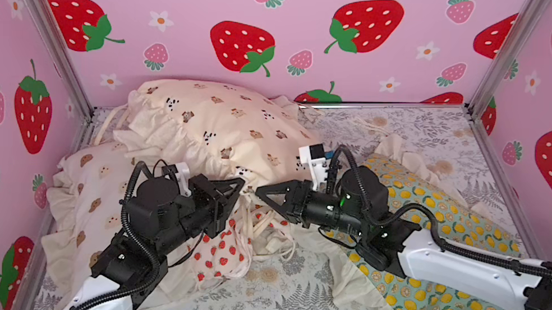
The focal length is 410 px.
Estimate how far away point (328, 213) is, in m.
0.68
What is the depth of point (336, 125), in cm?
120.8
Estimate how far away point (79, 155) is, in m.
1.05
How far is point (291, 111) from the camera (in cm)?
121.8
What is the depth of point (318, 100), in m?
1.30
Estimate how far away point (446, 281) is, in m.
0.56
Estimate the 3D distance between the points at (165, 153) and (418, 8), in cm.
72.6
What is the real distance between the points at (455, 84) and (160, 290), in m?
1.00
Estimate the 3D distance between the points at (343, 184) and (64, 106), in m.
0.90
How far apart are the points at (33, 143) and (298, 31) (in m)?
0.73
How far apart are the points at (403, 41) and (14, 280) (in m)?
1.13
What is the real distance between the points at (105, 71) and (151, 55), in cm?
14.5
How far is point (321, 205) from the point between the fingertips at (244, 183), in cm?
14.6
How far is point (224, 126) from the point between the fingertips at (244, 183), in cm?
16.9
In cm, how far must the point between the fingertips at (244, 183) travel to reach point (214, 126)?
17.1
